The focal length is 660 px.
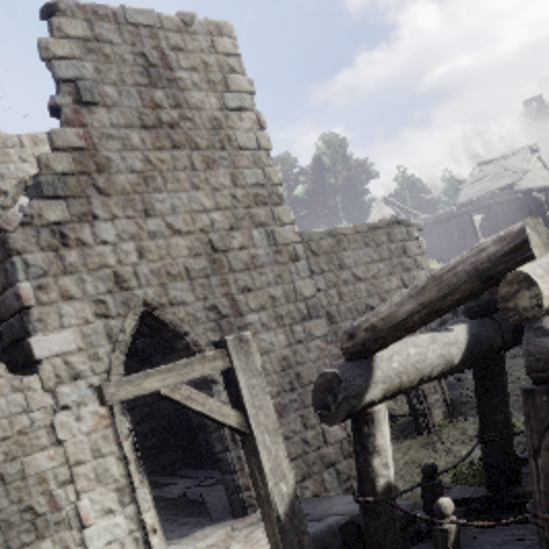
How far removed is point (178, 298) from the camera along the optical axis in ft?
38.5

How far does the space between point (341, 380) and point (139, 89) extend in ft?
26.2

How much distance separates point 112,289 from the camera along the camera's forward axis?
35.9ft

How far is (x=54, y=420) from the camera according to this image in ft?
31.9

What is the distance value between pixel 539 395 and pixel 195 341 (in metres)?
7.32

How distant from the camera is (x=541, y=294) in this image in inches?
200

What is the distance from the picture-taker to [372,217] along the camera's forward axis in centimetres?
5672

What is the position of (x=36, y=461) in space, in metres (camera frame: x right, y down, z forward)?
(-3.45, 2.71, 9.43)

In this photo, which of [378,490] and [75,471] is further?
[75,471]

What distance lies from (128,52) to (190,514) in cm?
897

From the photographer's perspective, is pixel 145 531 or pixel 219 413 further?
pixel 145 531

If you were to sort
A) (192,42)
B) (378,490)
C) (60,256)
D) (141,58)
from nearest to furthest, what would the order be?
(378,490) → (60,256) → (141,58) → (192,42)

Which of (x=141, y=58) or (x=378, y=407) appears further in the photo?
(x=141, y=58)

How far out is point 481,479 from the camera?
1302 centimetres

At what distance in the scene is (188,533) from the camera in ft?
38.7

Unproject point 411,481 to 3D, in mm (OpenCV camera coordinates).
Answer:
(3066, 4679, 14593)

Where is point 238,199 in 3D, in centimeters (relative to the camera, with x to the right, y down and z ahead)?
(-73, -147, 1326)

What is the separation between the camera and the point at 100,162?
37.7 feet

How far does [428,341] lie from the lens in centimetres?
777

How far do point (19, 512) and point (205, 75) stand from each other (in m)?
8.91

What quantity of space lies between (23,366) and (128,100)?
5.16m

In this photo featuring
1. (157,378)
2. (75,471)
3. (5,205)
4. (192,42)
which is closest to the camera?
(157,378)

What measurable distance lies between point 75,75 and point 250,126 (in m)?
3.85
